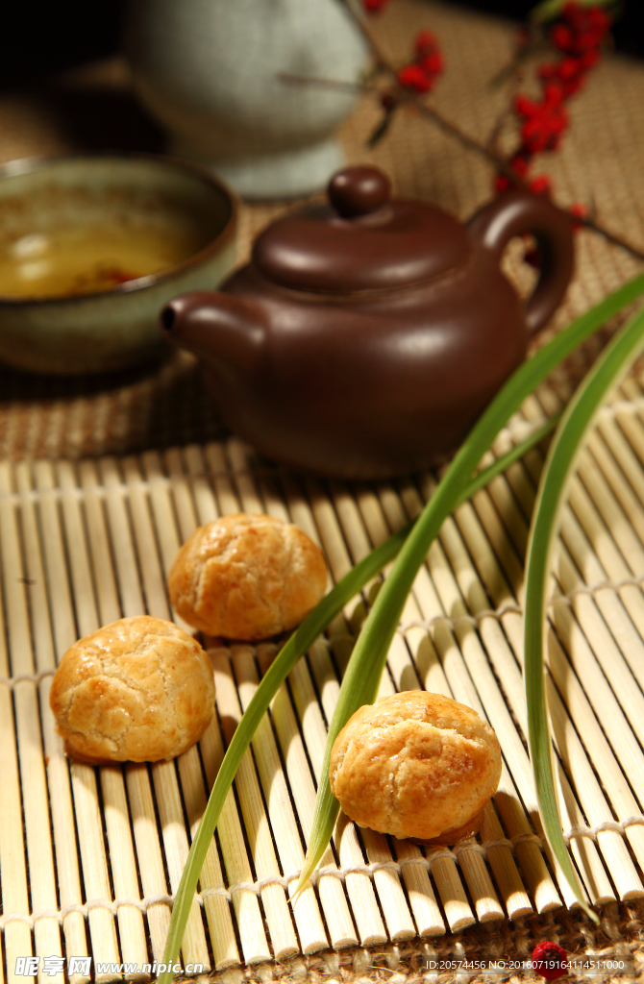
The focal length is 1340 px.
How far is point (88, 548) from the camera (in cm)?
42.9
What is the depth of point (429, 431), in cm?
43.2
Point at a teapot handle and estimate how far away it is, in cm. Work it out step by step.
Position in the image: (548, 242)
Endpoints: (506, 194), (558, 304)
Size in the image = sqrt((558 - 506)^2 + (304 - 194)^2) = 122 px
Real size ≈ 4.2 cm
Depth = focal length * real size / size in the image = 1340 * 4.2 / 122 = 46.1 cm
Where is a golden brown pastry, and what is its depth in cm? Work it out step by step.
Position in the image: (415, 768)
Endpoints: (331, 760), (500, 774)
Size in the image = sqrt((500 - 331)^2 + (774 - 760)^2) = 170 px
Real size ≈ 4.2 cm
Depth = focal length * real size / size in the image = 1340 * 4.2 / 170 = 33.1 cm
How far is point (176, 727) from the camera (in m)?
0.354
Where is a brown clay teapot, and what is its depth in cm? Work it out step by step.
Position in the image: (371, 326)
Endpoints: (211, 387), (572, 249)
Size in the image = sqrt((572 - 211)^2 + (387 - 249)^2) = 386 px
Real size ≈ 12.2 cm
Depth = focal length * real size / size in the image = 1340 * 12.2 / 386 = 42.4 cm
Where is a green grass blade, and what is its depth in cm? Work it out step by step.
Position in the image: (282, 674)
Endpoints: (163, 961), (554, 418)
Size in the image = sqrt((554 - 163)^2 + (961 - 418)^2) = 669 px
Real size ≈ 18.1 cm
Depth = focal length * real size / size in the image = 1340 * 18.1 / 669 = 36.3 cm
